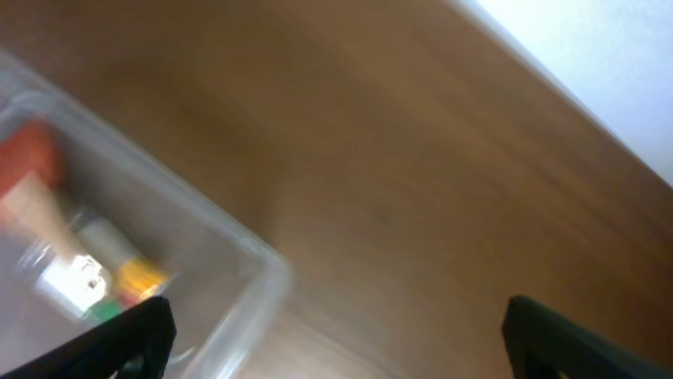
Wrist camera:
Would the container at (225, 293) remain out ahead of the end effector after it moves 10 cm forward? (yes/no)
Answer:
Yes
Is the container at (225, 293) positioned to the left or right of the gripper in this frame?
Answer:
Looks like left.
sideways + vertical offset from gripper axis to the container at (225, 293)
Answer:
Shift 11.2 cm left and 17.2 cm down.
